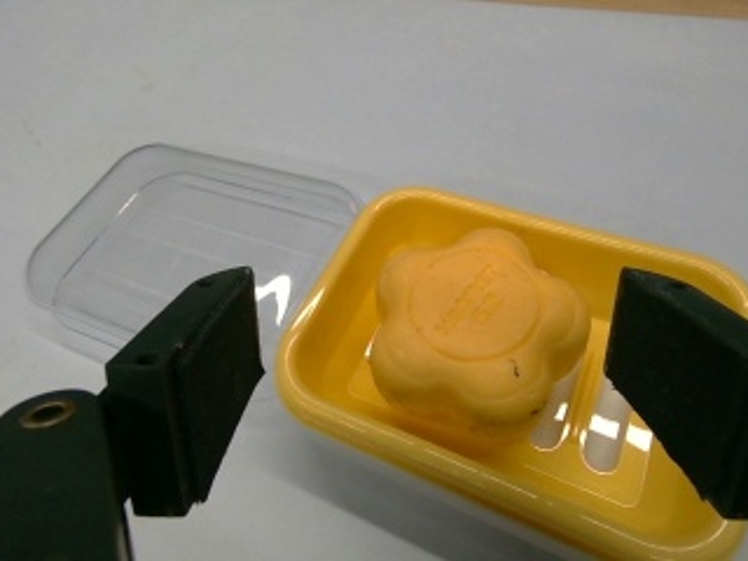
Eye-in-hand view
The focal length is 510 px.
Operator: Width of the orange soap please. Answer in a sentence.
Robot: The real-world width of the orange soap is close to 2.4 inches.
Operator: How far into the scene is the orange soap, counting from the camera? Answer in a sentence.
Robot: The picture puts the orange soap at a depth of 5.4 inches.
